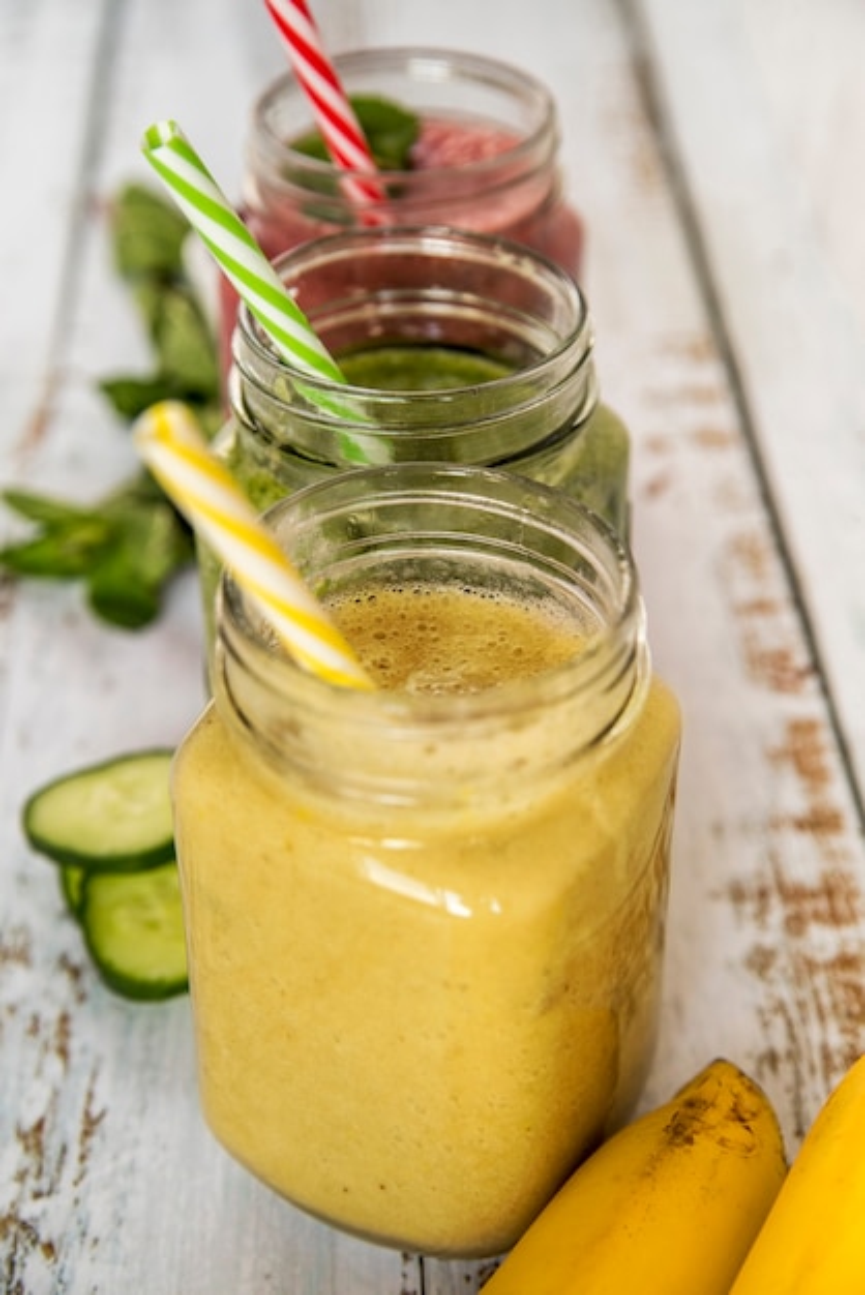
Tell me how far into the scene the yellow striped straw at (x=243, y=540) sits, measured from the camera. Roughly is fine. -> I'd say 44 centimetres.
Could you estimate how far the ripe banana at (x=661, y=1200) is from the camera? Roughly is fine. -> Its depth is about 47 centimetres.
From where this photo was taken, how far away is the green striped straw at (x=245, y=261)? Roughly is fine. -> I'd say 50 centimetres.
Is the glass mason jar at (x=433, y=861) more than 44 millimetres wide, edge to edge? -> yes
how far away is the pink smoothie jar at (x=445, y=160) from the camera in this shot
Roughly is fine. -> I'd estimate 66 centimetres.
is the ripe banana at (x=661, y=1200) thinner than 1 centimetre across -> no
